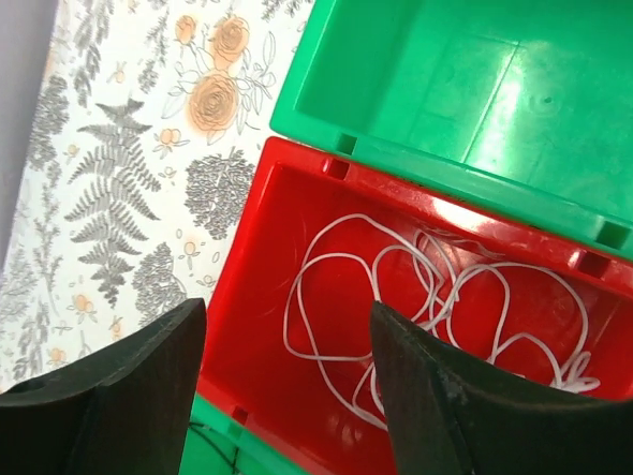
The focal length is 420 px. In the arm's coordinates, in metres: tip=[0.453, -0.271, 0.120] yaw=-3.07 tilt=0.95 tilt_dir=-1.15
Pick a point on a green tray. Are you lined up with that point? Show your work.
Green tray: at (503, 104)
Where the gripper would land if lowered vertically: (362, 292)
Error right in the picture ≈ 0.070 m
Error up in the picture ≈ 0.094 m
Picture right, in the arm's axes = (cos(yaw), sin(yaw)) = (cos(-3.07), sin(-3.07)) = (-0.997, -0.072)
Picture up, in the arm's axes = (-sin(yaw), cos(yaw)) = (0.072, -0.997)
Move = error right · picture right + error up · picture up = 0.070 · (-0.997, -0.072) + 0.094 · (0.072, -0.997) = (-0.063, -0.099) m
Goal = tip + move = (0.453, -0.271) + (-0.063, -0.099) = (0.390, -0.370) m
Distance to move = √((-0.063)² + (-0.099)²) = 0.117 m
Lined up (within 0.02 m)? 0.117 ≥ 0.02, so no
